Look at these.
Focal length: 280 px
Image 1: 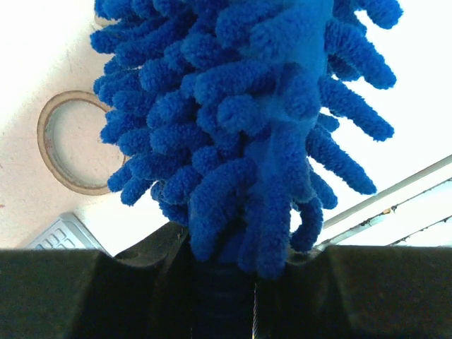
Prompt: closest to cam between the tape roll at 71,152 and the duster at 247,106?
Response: The duster.

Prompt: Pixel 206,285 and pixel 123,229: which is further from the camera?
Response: Pixel 123,229.

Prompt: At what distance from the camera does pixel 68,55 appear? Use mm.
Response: 230 millimetres.

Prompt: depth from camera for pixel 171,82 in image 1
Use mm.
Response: 81 millimetres.

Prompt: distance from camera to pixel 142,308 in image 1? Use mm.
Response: 52 millimetres.

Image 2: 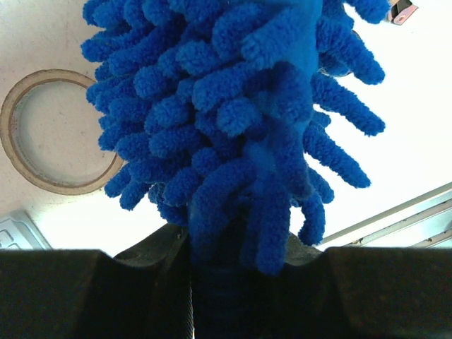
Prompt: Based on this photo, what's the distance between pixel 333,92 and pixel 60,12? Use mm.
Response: 203 millimetres.

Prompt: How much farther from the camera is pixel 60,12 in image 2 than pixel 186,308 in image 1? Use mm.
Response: 105 millimetres.

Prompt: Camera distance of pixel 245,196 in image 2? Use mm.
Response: 88 millimetres.

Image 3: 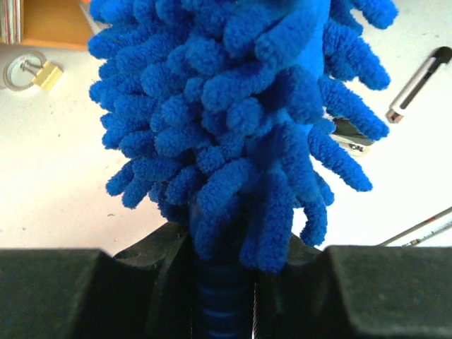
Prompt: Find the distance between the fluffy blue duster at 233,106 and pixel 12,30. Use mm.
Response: 536 millimetres.

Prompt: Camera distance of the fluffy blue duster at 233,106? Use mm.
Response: 69 millimetres.

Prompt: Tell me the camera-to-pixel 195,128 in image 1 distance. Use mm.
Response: 79 millimetres.

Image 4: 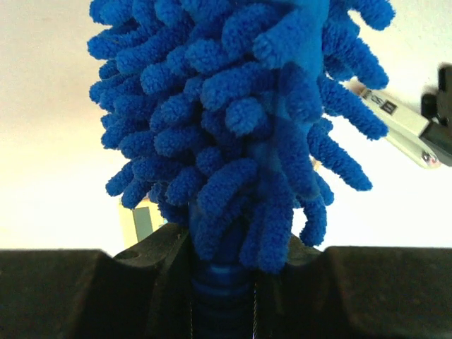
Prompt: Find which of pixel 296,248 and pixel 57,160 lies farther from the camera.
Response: Pixel 57,160.

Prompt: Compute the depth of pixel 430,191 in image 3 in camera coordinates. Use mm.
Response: 414 millimetres.

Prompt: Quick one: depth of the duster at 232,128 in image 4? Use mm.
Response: 71 millimetres.

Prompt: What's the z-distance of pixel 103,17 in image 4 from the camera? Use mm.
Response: 93 millimetres.

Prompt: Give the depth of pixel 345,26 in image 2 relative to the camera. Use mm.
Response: 85 millimetres.

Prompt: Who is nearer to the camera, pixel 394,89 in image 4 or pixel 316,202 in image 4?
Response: Pixel 316,202 in image 4.

